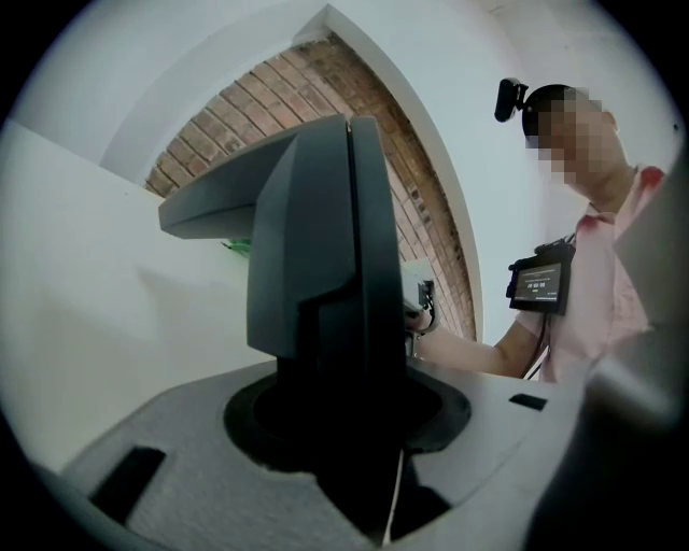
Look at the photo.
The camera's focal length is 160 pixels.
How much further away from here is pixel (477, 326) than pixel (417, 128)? 34.6 in
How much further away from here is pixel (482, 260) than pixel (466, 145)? 12.3 in
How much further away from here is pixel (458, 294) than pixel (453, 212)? 14.7 in
